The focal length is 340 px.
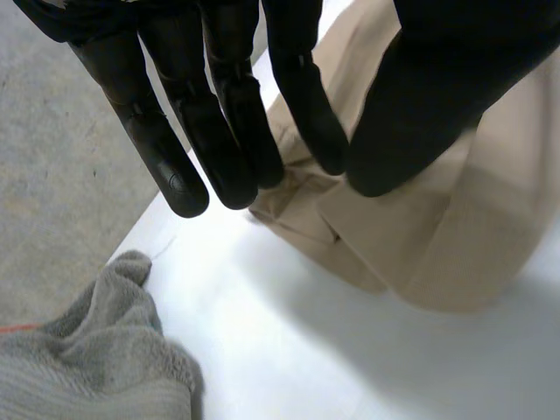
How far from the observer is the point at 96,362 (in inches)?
8.33

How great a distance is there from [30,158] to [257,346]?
1.659ft

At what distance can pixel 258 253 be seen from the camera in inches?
9.81

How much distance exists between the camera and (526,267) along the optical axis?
0.124 m

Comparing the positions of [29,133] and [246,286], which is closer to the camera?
[246,286]

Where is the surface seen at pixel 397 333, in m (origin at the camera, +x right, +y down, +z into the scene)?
(0.048, 0.050, 0.142)

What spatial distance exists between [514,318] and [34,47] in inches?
25.06

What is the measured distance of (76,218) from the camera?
554 millimetres

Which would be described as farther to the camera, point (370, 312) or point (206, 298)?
point (206, 298)

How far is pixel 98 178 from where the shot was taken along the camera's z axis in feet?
1.836

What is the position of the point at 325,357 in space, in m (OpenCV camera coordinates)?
(0.021, 0.067, 0.159)

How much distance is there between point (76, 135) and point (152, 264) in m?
0.288

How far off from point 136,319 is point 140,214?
1.188ft

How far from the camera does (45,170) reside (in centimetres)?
52.2

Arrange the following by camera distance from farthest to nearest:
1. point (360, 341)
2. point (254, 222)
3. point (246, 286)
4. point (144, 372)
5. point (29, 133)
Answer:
point (29, 133) → point (254, 222) → point (246, 286) → point (144, 372) → point (360, 341)

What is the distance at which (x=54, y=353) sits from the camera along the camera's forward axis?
0.219 meters

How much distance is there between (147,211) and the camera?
585 millimetres

